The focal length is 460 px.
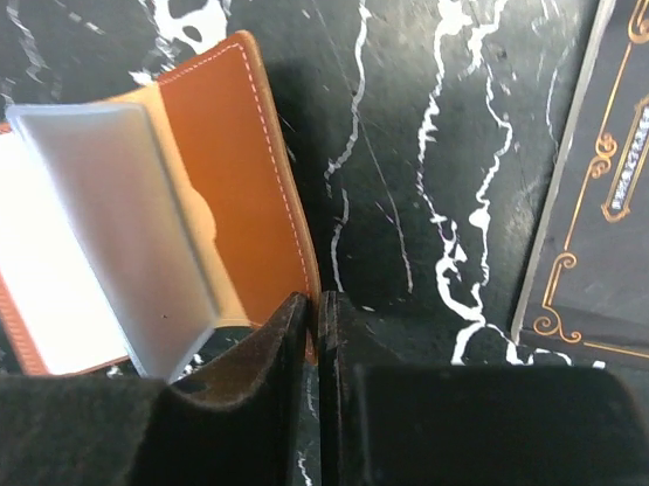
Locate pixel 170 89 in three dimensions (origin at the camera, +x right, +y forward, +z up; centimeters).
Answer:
(-5.2, 15.7, 5.2)

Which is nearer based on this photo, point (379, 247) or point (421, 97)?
point (421, 97)

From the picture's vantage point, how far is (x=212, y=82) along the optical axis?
0.141 m

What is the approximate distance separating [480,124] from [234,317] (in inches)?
4.72

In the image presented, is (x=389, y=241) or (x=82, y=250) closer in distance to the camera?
(x=82, y=250)

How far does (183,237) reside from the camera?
0.595 ft

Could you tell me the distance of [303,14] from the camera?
160mm

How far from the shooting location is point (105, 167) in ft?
0.502

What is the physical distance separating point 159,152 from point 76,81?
55 mm

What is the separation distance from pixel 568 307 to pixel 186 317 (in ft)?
0.464

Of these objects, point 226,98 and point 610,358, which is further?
point 610,358

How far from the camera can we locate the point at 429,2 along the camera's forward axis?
0.490ft

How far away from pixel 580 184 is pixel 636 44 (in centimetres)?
4.2

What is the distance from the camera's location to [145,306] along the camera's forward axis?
16.4 centimetres

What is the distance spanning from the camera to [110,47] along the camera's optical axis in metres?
0.182

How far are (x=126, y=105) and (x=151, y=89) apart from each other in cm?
1.0

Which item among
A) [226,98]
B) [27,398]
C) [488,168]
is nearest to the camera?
[27,398]

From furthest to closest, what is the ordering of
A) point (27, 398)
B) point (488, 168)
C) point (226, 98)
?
1. point (488, 168)
2. point (226, 98)
3. point (27, 398)

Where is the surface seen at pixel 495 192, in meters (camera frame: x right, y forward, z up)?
(0.061, 0.162, 0.018)

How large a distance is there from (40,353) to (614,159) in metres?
0.223

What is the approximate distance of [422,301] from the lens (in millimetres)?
182

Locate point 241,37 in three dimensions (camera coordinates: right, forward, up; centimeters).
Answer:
(-2.2, 12.6, 5.6)

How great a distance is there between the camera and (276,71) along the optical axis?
16.9cm
